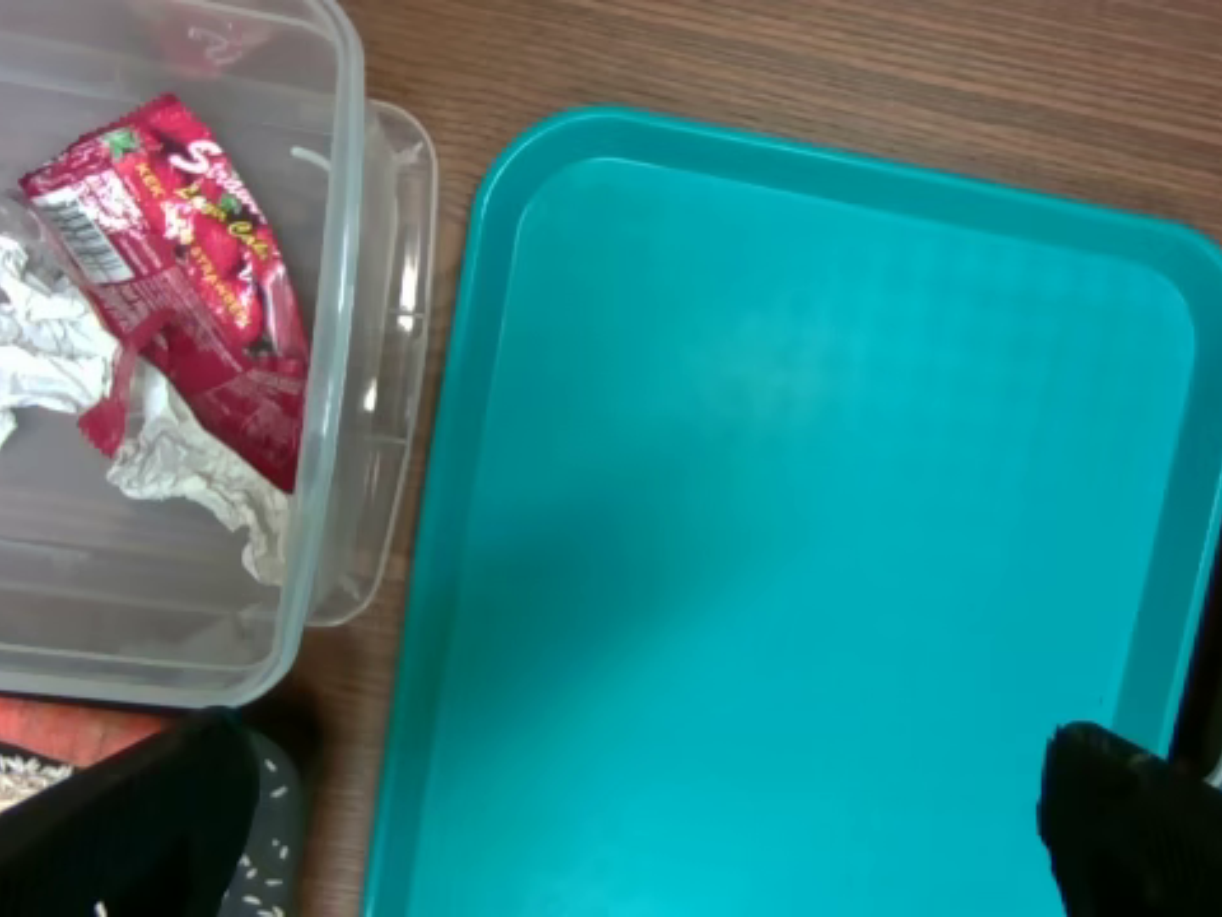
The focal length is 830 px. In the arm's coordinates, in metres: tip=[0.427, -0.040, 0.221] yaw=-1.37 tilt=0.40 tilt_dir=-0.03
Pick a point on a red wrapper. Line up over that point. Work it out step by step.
Red wrapper: pixel (143, 202)
Where the gripper would land: (594, 510)
Error right in the picture ~ -0.150 m
Error up in the picture ~ 0.107 m
Picture right, in the arm's axes = (cos(yaw), sin(yaw)) = (cos(-1.37), sin(-1.37)) = (0.199, -0.980)
Picture up, in the arm's axes = (-sin(yaw), cos(yaw)) = (0.980, 0.199)
Move = error right * picture right + error up * picture up = -0.150 * (0.199, -0.980) + 0.107 * (0.980, 0.199) = (0.075, 0.168) m
New position = tip + move = (0.427, -0.040) + (0.075, 0.168) = (0.502, 0.128) m
Length of the move = sqrt(0.075**2 + 0.168**2) = 0.184 m
Lined up to begin with (within 0.02 m)? 0.184 >= 0.02, so no
